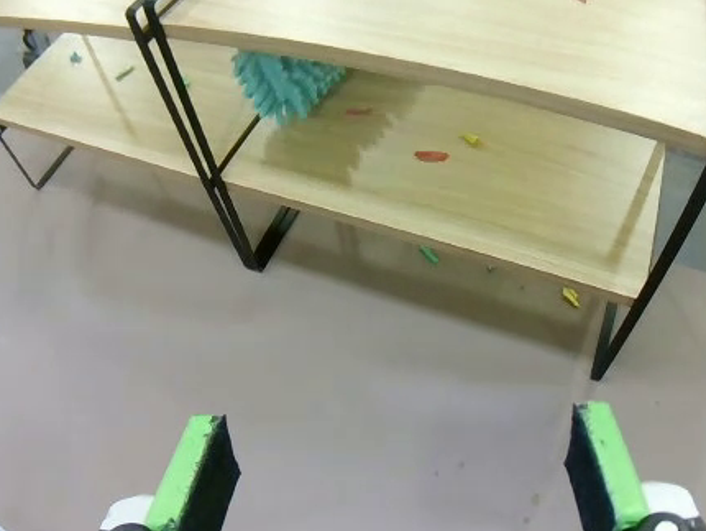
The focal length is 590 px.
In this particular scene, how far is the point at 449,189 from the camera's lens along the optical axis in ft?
1.694

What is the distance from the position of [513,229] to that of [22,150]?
0.798 meters

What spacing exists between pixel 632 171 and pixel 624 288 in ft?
0.429

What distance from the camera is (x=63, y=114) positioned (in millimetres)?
655

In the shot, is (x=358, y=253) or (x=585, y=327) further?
(x=358, y=253)

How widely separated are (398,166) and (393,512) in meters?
0.323

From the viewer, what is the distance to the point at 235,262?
0.703m

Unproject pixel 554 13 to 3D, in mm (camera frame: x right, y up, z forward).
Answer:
(134, 169, 360)

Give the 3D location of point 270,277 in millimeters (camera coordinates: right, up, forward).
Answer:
(-96, -13, 686)

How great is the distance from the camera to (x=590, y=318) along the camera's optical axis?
60.7 centimetres

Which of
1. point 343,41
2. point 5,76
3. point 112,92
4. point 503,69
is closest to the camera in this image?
point 503,69

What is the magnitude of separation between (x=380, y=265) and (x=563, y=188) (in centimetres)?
24.2

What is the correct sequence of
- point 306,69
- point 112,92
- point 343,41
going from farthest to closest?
point 112,92 → point 306,69 → point 343,41

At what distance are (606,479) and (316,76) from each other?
522mm

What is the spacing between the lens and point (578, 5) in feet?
1.192

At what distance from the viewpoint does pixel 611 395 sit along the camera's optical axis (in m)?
0.557

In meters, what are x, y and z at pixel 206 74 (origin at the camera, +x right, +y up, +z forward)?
(-0.172, 0.220, 0.653)

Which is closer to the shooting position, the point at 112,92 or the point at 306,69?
the point at 306,69

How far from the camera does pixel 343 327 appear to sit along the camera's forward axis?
0.639 metres

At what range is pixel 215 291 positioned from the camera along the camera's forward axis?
0.685 metres

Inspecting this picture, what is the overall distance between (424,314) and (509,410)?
0.456ft

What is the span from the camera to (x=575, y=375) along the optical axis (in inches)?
22.69

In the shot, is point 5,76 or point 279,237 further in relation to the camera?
point 5,76
